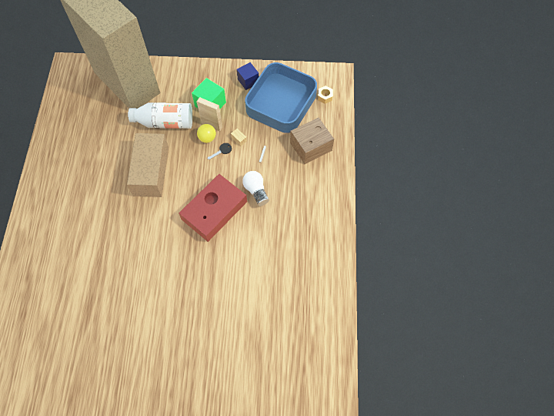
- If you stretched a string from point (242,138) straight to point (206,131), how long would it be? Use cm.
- Approx. 8 cm
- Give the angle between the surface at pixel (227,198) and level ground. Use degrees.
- Approx. 0°
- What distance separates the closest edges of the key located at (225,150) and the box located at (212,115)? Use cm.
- Approx. 3 cm
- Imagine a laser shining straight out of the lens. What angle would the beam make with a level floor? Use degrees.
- Approx. 65°
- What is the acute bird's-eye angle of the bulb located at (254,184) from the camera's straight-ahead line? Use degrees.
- Approx. 25°
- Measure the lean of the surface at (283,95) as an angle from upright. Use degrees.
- Approx. 90°
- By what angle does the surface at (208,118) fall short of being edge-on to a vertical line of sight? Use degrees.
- Approx. 0°
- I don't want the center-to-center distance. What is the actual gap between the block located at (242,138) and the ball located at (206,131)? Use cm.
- Approx. 3 cm
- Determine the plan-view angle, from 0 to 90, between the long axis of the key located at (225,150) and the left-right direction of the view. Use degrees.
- Approx. 26°
